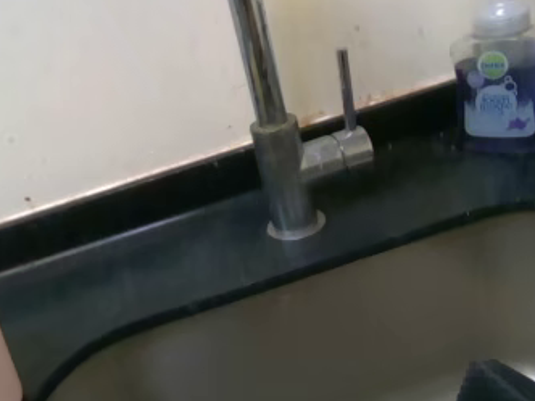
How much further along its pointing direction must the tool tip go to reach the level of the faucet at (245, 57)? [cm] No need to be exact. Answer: 30 centimeters.
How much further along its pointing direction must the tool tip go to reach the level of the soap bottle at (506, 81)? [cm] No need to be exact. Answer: 34 centimeters.
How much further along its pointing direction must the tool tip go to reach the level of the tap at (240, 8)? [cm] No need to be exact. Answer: 30 centimeters.
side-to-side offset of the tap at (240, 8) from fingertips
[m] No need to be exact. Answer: 0.02 meters to the right.
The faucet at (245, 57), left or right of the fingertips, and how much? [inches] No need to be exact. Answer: 1 inch to the right.
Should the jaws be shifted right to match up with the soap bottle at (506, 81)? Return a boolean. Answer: True
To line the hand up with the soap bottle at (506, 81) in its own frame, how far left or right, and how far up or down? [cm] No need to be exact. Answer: You'd move 23 centimeters to the right and 4 centimeters down.
